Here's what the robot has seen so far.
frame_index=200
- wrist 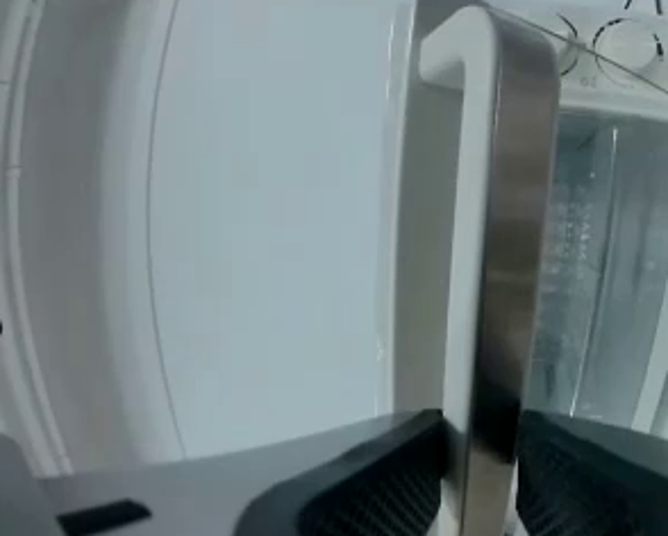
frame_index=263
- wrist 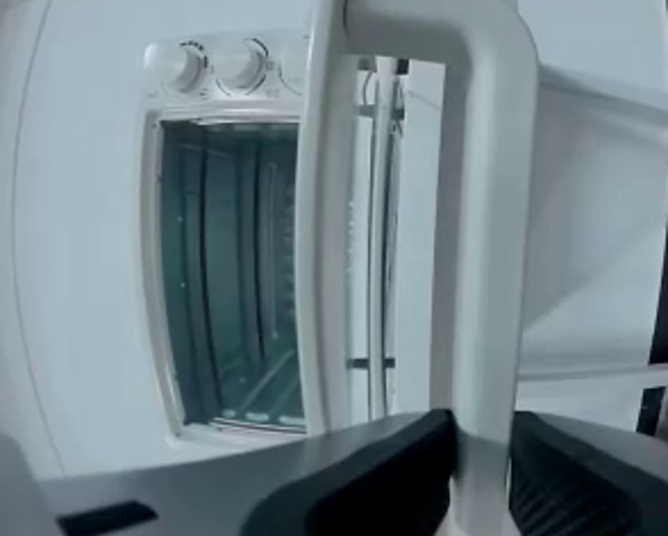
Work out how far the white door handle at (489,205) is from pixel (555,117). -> about 80.7 centimetres
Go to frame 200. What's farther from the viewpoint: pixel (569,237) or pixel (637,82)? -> pixel (569,237)
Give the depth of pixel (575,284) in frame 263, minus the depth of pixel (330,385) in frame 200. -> -30.2 centimetres
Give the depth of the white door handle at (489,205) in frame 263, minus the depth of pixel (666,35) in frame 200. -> -4.8 centimetres
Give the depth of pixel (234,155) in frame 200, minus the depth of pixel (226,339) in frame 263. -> 57.5 centimetres
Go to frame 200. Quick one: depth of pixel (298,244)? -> about 95.6 centimetres
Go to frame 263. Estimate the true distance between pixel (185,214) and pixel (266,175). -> about 13.1 centimetres
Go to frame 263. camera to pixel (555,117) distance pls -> about 64.3 centimetres
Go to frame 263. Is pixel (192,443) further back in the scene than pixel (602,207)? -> no
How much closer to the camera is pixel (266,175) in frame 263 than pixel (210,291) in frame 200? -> 69.3 centimetres
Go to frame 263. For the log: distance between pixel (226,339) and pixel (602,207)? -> about 82.7 centimetres
